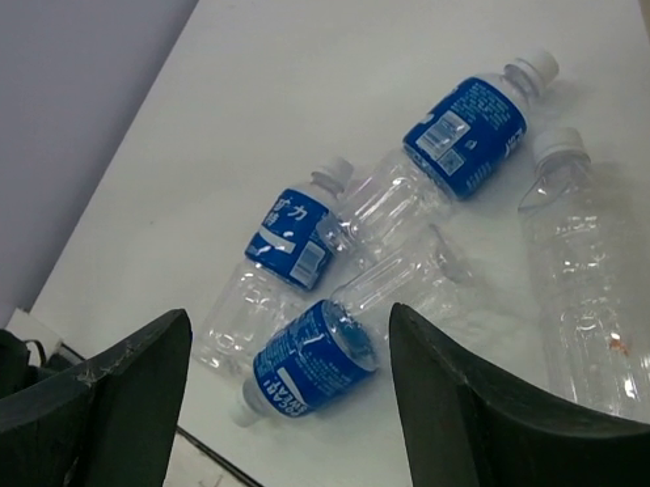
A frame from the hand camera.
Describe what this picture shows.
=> Several clear plastic bottles with white caps, most of them with blue labels, lie on a white surface in front of two dark gripper fingers.
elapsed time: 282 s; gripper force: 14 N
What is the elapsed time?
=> 282 s
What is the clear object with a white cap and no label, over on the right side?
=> A plastic bottle
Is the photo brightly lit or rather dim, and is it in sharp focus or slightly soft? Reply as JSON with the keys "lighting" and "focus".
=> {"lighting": "rather dim", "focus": "slightly soft"}
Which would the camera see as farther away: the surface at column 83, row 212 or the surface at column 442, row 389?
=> surface at column 83, row 212
